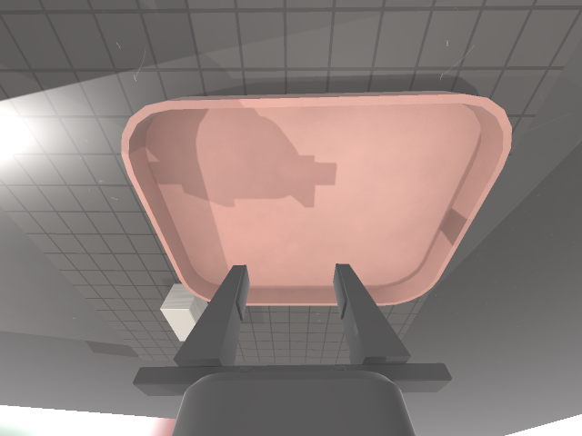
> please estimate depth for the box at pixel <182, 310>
22 cm
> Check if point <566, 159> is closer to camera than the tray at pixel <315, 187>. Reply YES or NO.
NO
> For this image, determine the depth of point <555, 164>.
16 cm
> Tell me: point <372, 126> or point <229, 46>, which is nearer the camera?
Point <229, 46>
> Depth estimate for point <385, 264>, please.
22 cm
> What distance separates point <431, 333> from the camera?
168 cm
